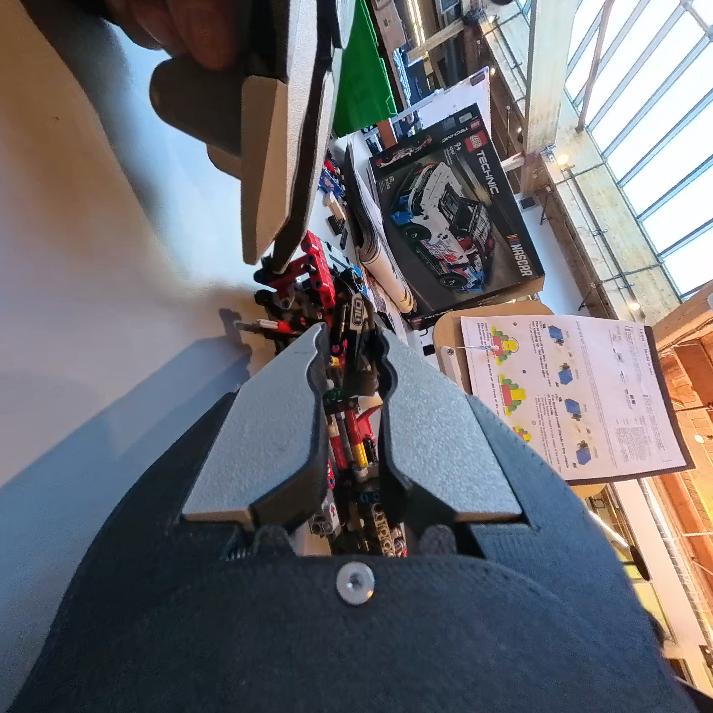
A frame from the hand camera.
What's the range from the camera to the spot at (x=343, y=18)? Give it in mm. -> Approximately 154 mm
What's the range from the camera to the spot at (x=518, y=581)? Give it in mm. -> Approximately 50 mm
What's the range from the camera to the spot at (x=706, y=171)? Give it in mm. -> Approximately 4974 mm
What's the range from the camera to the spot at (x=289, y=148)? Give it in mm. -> Approximately 125 mm
